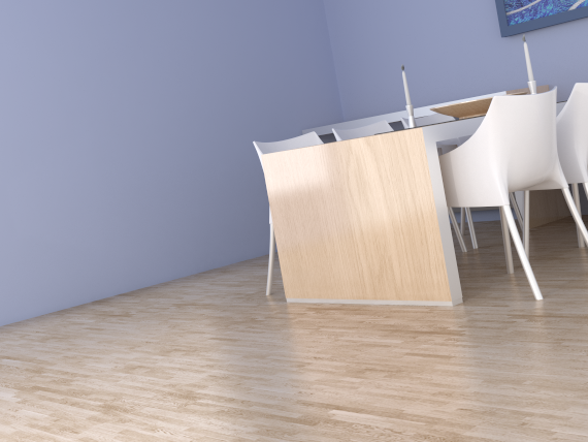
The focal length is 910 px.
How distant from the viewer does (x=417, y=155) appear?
3.67 m

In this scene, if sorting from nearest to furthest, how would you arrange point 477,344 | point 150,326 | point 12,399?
point 477,344
point 12,399
point 150,326

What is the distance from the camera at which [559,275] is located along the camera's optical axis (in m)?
3.97

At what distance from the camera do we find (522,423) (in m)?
2.21

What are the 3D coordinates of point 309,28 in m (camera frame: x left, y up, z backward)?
(-0.12, 1.48, -7.00)

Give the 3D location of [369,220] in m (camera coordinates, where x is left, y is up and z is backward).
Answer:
(-0.32, 0.00, -3.93)

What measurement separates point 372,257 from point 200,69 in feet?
9.17

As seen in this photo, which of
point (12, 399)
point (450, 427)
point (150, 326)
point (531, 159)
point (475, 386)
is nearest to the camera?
point (450, 427)

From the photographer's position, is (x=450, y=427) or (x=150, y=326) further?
(x=150, y=326)

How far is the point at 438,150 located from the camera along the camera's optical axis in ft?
16.6

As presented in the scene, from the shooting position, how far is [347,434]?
2335 mm

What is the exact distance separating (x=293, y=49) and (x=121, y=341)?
339cm

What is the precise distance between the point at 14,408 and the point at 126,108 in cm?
302

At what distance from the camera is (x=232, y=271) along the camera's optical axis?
598 centimetres

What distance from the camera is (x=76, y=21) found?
565 centimetres

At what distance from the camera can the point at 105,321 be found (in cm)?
477

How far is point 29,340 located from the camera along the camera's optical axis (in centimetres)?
458

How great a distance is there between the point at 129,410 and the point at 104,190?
9.88 ft

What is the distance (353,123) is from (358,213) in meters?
2.60

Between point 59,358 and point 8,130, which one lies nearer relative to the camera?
point 59,358

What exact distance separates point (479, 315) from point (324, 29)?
4.12m

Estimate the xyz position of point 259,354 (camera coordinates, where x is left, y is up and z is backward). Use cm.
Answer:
(13, -49, -339)

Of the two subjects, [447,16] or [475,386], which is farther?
[447,16]
